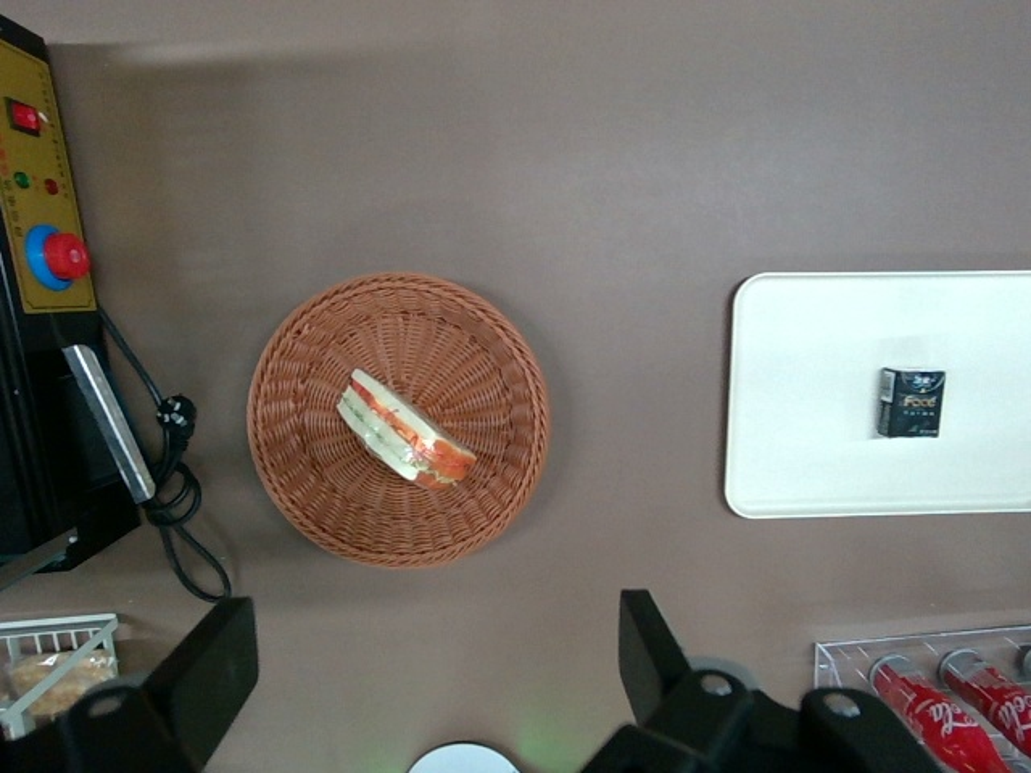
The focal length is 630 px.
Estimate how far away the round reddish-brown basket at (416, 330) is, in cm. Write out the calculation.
Real size ≈ 29.0 cm
Opposite edges: (248, 419), (548, 419)
Size in pixels = 548 - 248 = 300 px
Distance = focal length · real size / size in pixels = 630 · 29.0 / 300 = 60.9 cm
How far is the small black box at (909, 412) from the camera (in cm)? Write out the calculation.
Real size ≈ 6.8 cm
Opposite edges: (908, 435), (913, 371)
Size in pixels = √((913 - 908)² + (435 - 371)²) = 64 px
Distance = focal length · real size / size in pixels = 630 · 6.8 / 64 = 66.9 cm
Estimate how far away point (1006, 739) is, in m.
0.70
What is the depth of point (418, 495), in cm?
66.4
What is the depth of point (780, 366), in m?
0.66
